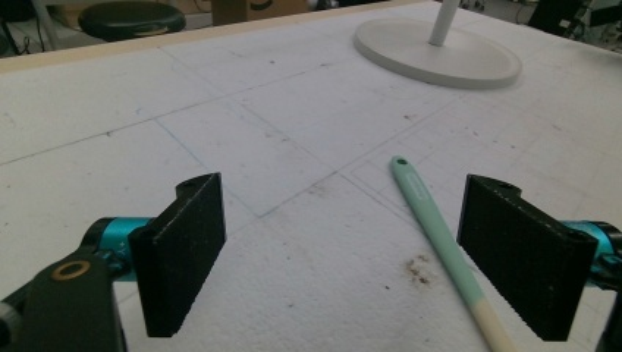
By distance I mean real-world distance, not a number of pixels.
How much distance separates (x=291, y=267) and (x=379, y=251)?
1.88 inches

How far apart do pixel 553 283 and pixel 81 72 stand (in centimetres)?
34.7

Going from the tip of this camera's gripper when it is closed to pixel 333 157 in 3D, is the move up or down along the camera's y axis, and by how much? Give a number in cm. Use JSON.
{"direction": "up", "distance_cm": 2.1}

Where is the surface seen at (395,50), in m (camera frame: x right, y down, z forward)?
(0.100, -0.150, 0.379)

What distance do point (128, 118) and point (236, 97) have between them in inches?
3.35

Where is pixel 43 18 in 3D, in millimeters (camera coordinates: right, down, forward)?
(-1195, -705, 1411)

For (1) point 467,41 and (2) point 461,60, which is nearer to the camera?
(2) point 461,60

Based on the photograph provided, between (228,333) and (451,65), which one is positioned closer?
(228,333)

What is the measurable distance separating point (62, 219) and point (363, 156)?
0.595 ft

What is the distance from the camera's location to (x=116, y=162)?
19.6cm

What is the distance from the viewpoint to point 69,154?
0.196m

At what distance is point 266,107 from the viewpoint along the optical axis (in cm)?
26.6

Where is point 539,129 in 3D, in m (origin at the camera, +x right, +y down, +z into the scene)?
(0.211, -0.043, 0.292)

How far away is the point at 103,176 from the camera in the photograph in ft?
0.608

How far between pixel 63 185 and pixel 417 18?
1.961ft

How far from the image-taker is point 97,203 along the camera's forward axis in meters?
0.170

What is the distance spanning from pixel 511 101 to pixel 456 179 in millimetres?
175

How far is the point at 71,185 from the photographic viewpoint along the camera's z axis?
0.582 ft

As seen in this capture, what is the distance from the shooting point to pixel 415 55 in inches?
14.80

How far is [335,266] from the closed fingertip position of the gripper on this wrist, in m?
0.059

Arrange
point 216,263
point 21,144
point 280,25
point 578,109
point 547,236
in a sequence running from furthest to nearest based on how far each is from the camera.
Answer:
point 280,25 → point 578,109 → point 21,144 → point 216,263 → point 547,236

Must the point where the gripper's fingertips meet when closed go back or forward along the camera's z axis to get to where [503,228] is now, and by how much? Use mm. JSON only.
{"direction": "back", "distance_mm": 31}

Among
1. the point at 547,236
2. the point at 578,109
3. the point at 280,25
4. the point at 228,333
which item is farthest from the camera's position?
the point at 280,25

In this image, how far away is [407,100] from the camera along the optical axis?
30.7cm

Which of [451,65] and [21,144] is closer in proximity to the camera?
[21,144]

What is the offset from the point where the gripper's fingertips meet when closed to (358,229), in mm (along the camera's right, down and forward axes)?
(17, 22, 65)

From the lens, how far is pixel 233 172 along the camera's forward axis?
201 millimetres
